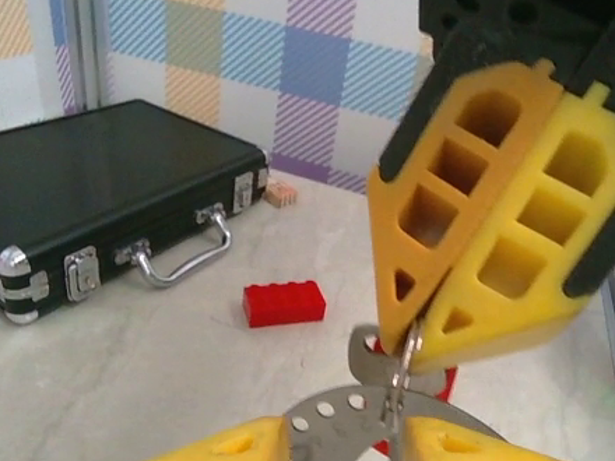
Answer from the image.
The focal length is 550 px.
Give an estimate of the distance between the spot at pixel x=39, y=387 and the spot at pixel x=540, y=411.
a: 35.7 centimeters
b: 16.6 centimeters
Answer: a
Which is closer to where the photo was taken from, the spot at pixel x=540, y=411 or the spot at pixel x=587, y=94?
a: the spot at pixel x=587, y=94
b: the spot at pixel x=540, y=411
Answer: a
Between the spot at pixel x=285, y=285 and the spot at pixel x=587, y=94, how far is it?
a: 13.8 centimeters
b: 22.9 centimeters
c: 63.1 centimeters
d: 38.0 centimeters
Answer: d
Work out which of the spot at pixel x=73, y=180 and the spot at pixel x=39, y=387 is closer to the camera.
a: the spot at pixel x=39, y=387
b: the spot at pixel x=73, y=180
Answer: a
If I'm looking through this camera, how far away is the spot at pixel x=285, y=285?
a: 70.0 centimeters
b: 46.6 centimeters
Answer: b
